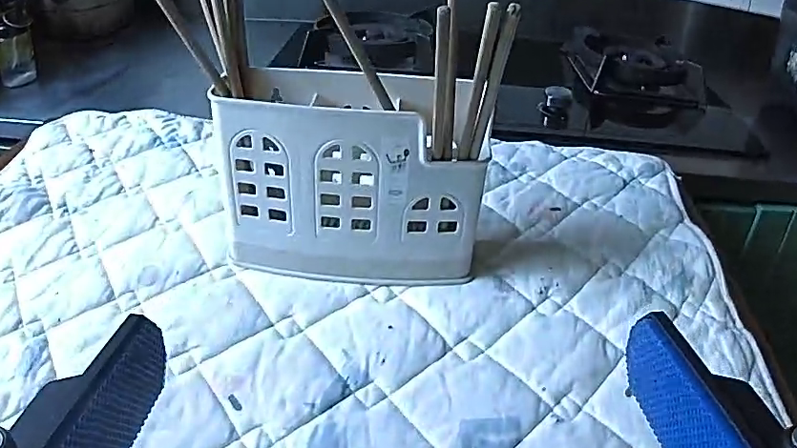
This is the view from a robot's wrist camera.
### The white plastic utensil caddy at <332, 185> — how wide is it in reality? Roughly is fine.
approximately 19 centimetres

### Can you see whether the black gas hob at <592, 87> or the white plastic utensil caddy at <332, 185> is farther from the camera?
the black gas hob

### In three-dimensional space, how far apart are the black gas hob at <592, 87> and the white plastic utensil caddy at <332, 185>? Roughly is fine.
approximately 58 centimetres

